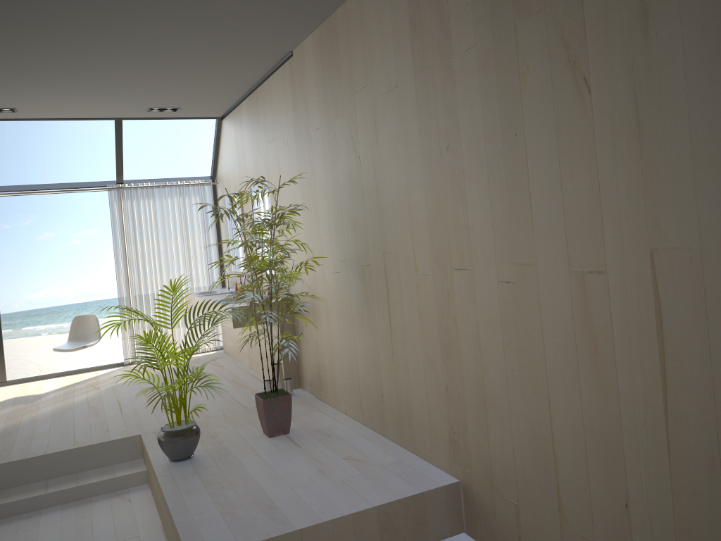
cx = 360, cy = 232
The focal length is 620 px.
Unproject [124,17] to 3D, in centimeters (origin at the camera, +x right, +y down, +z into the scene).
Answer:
(-146, -133, 384)

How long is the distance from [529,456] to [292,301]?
5.77ft

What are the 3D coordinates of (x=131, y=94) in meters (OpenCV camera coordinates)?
(-2.10, -1.27, 5.72)

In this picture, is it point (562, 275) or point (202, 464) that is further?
point (202, 464)

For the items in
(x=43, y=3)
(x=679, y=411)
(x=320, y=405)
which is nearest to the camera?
(x=679, y=411)

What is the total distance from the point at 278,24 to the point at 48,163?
46.6 ft

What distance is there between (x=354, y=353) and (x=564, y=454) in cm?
200

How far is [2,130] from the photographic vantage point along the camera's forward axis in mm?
15774

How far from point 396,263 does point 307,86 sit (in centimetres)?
175

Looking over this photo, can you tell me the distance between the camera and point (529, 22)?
7.97 feet

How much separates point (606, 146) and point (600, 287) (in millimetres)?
497

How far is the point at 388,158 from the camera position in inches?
141

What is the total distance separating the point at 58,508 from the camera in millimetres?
3950

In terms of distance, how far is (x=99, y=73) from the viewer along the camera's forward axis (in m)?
4.98

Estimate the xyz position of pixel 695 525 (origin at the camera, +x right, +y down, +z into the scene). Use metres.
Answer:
(1.05, 0.91, 1.95)

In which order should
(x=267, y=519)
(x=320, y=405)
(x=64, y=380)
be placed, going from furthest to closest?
(x=64, y=380), (x=320, y=405), (x=267, y=519)

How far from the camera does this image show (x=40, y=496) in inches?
156

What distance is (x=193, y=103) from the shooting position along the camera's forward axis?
6344 mm

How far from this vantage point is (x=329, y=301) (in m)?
4.60

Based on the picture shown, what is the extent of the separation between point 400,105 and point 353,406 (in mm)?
2157

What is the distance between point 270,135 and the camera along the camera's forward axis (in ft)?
18.2

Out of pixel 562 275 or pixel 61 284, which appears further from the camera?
pixel 61 284

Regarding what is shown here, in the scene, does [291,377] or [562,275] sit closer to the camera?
[562,275]
